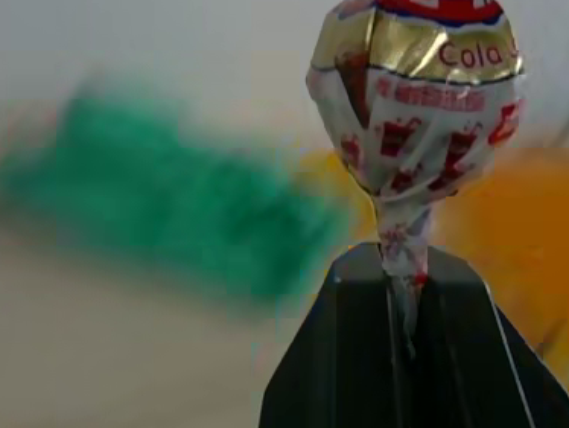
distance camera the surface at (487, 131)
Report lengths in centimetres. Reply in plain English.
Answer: The distance from the camera to the surface at (487, 131) comes out to 7.1 cm.
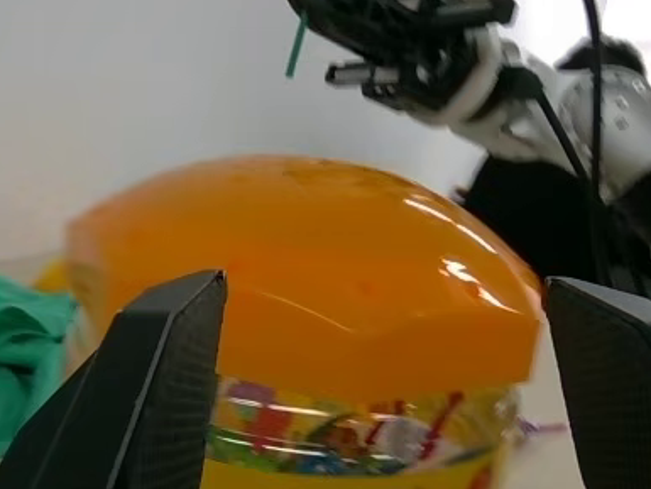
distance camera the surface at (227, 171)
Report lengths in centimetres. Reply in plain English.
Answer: The distance from the camera to the surface at (227, 171) comes out to 17.2 cm.
